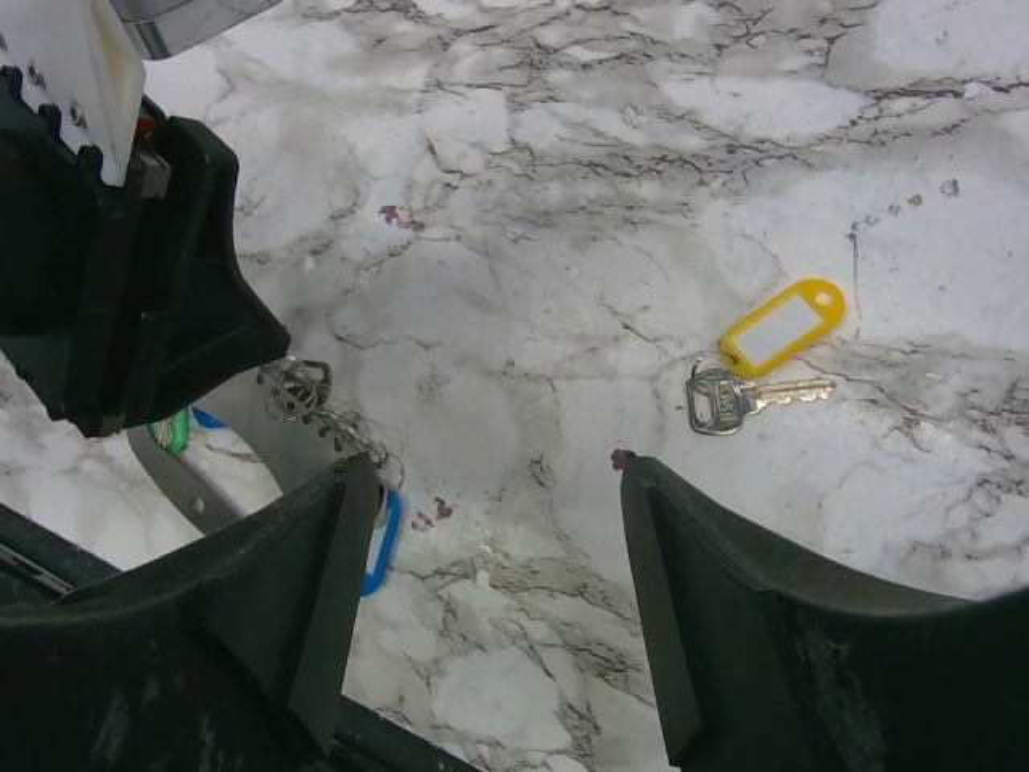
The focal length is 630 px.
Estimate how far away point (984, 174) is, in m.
0.224
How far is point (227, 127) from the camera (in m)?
0.319
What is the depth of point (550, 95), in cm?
27.2
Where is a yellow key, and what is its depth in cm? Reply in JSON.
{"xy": [798, 317], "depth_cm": 23.4}
